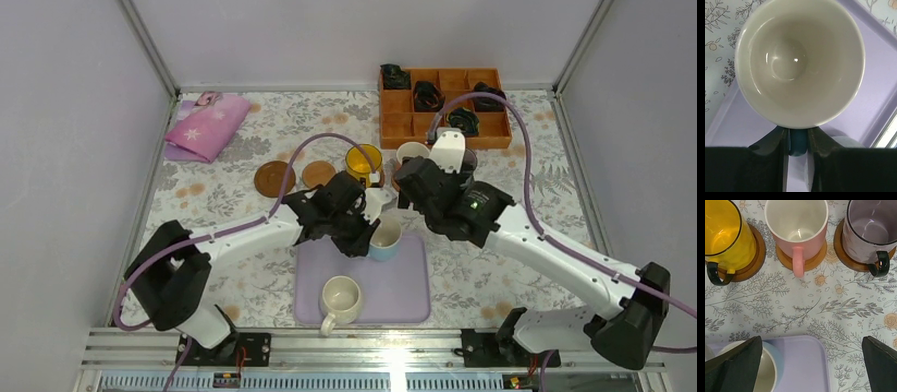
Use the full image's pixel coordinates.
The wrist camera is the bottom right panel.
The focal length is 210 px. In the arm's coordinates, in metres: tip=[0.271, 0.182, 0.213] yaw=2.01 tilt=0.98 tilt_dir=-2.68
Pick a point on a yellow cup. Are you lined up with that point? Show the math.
Yellow cup: pixel (711, 227)
Spot straight below the gripper: (817, 339)
Error right in the picture ≈ -0.169 m
Error up in the picture ≈ 0.178 m
Picture right, in the arm's axes = (cos(yaw), sin(yaw)) = (cos(2.01), sin(2.01)) = (-0.425, 0.905)
Picture up, in the arm's axes = (-sin(yaw), cos(yaw)) = (-0.905, -0.425)
Move = error right × picture right + error up × picture up = -0.169 × (-0.425, 0.905) + 0.178 × (-0.905, -0.425) = (-0.089, -0.229) m
Goal = tip + move = (0.271, 0.182) + (-0.089, -0.229) = (0.182, -0.047) m
Distance to move = √((-0.089)² + (-0.229)²) = 0.246 m
Lined up (within 0.02 m)? 0.246 ≥ 0.02, so no
